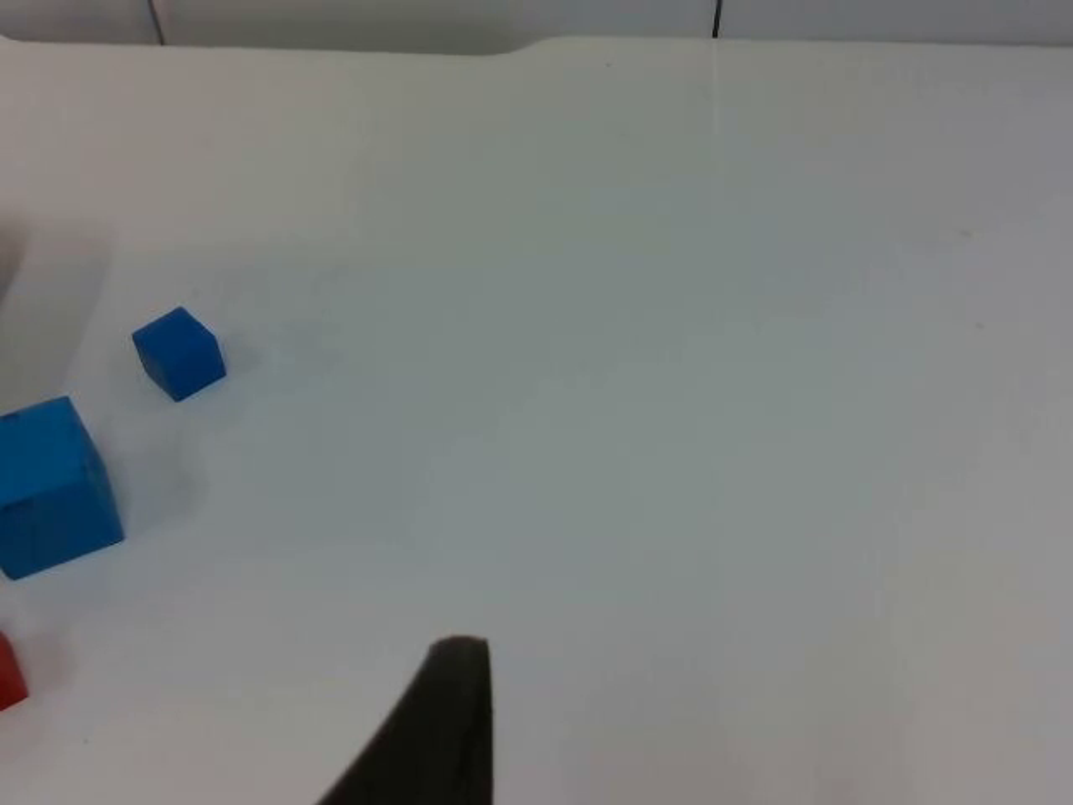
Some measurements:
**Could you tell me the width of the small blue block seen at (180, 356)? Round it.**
about 0.04 m

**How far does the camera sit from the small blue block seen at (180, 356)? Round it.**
about 0.50 m

